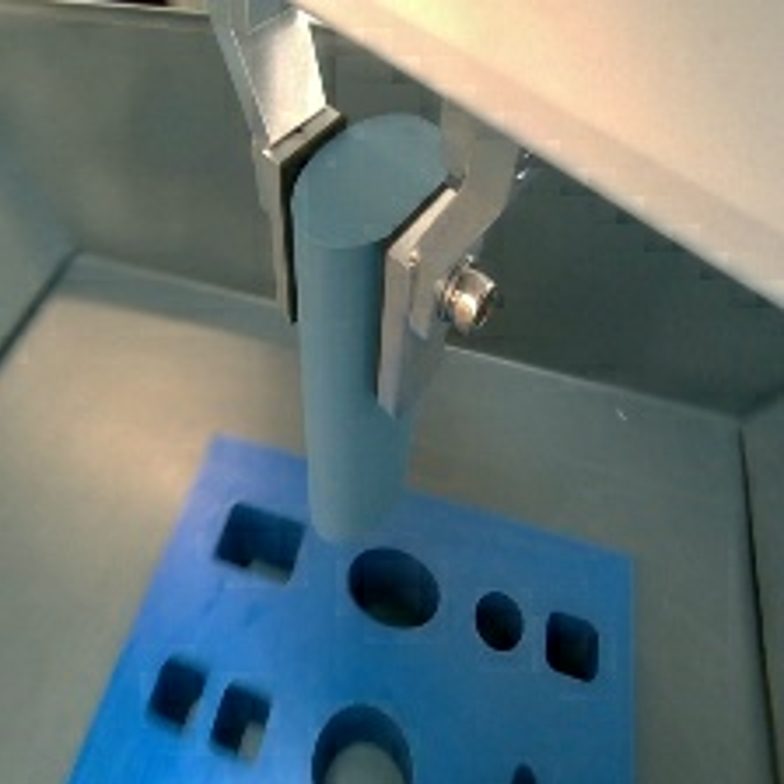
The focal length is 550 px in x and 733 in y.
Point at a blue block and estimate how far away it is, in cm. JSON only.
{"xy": [481, 656], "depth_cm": 24.9}
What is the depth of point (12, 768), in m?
0.287
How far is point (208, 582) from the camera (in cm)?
27.6
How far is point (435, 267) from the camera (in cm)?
10.7
